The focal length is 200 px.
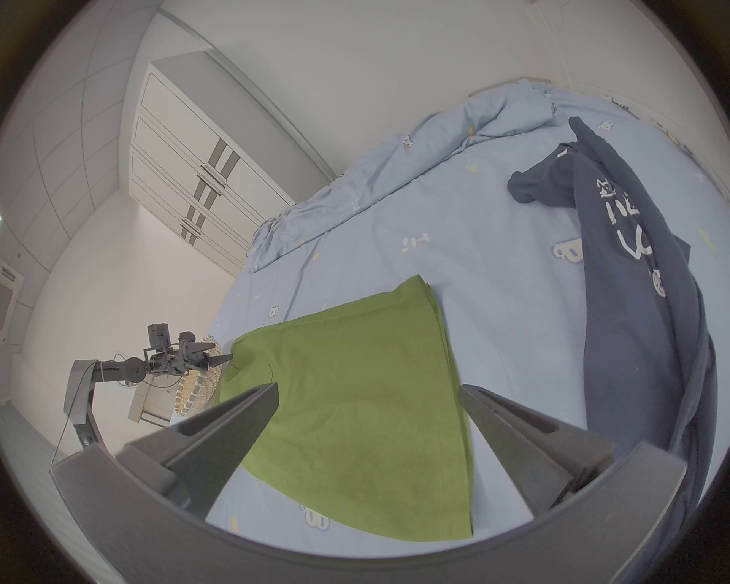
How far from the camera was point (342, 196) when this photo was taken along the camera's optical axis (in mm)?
574

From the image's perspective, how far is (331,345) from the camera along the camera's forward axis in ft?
0.928

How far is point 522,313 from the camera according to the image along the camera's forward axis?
0.163 meters

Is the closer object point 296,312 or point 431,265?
point 431,265

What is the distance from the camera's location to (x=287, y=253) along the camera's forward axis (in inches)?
28.71

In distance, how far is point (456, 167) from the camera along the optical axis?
1.272 ft

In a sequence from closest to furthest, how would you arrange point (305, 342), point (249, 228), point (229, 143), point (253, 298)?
point (305, 342), point (253, 298), point (229, 143), point (249, 228)

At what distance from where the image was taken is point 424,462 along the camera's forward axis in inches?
5.26

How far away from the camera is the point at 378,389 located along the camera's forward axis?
203mm

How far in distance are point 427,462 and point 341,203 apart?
2.026 feet

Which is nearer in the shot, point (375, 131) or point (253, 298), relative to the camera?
point (253, 298)

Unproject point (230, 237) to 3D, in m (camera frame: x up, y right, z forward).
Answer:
(0.499, -1.227, 1.562)

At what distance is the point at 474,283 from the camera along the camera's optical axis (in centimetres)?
21.4

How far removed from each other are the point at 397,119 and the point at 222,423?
5.224 ft

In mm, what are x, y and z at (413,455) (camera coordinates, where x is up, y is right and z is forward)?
(-145, 44, 142)

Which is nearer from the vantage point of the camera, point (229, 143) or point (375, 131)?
point (229, 143)

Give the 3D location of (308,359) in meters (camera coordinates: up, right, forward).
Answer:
(-0.106, -0.088, 0.292)

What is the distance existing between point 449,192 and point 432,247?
15.1 centimetres

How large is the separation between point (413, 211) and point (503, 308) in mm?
272

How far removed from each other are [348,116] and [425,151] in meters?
1.103

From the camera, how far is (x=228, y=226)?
4.736 feet

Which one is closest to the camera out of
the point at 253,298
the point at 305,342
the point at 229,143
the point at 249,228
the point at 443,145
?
the point at 305,342

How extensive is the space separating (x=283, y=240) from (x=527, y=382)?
32.98 inches
